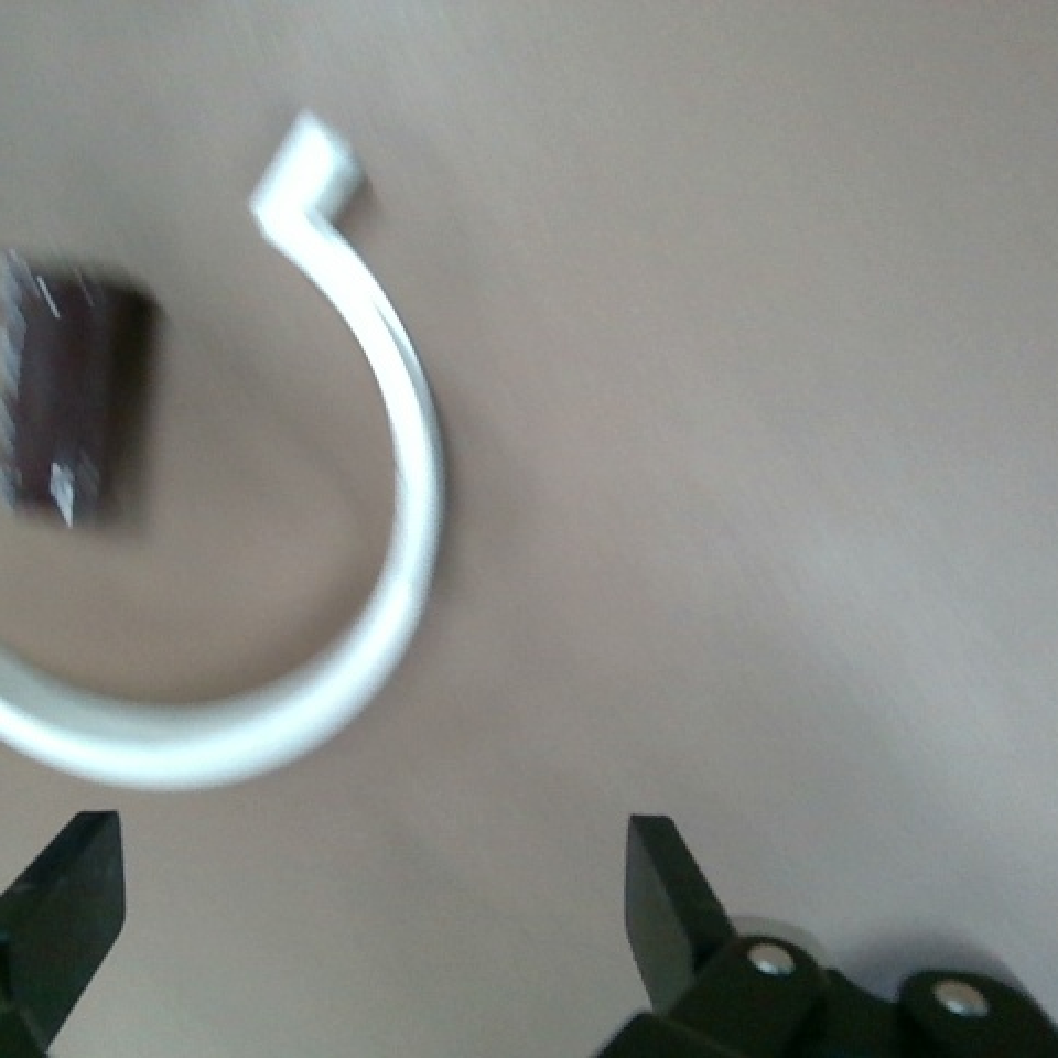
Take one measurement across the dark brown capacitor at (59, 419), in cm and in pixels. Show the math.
True span ≈ 6.0 cm
Endpoints: (47, 509), (80, 266)
Span in the image = √((80 − 47)² + (509 − 266)²) = 245 px
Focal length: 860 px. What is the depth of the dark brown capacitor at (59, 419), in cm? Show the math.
Distance from the camera = focal length × true span / span in the image = 860 × 6.0 / 245 = 21.1 cm
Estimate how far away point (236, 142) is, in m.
0.213
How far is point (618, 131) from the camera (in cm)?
20.4
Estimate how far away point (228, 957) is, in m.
0.277
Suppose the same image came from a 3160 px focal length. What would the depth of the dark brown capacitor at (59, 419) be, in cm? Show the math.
Distance from the camera = focal length × true span / span in the image = 3160 × 6.0 / 245 = 77.4 cm
